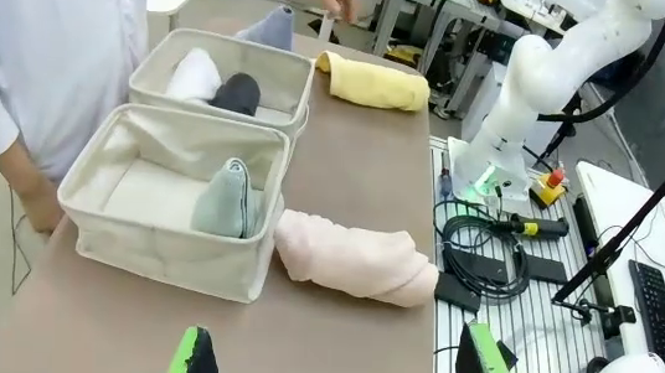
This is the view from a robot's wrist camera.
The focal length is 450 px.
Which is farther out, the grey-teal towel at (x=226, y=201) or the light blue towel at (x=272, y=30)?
light blue towel

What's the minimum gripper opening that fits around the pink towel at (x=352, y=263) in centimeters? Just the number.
9.2

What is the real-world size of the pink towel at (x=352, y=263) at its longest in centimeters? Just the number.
23.6

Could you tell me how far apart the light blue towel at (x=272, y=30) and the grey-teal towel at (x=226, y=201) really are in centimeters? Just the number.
51.1

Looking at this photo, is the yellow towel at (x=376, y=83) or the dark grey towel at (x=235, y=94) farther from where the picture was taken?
yellow towel

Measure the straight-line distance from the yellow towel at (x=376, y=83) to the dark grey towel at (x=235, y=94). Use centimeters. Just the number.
33.4

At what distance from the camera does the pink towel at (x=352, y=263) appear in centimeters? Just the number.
59.7

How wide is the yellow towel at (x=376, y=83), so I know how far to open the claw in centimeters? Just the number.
9.9

